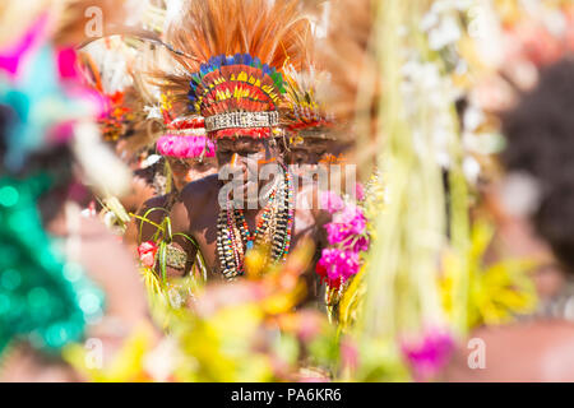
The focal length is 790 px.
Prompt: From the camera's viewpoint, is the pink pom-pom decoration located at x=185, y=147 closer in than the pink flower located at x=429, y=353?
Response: nope

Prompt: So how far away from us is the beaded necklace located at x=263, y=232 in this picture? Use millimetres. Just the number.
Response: 2475

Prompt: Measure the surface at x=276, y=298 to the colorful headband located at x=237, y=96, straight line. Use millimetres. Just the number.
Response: 1097

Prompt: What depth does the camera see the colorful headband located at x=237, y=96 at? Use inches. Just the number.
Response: 95.8

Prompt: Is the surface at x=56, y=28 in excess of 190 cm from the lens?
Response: nope

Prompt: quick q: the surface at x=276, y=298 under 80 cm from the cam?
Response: nope

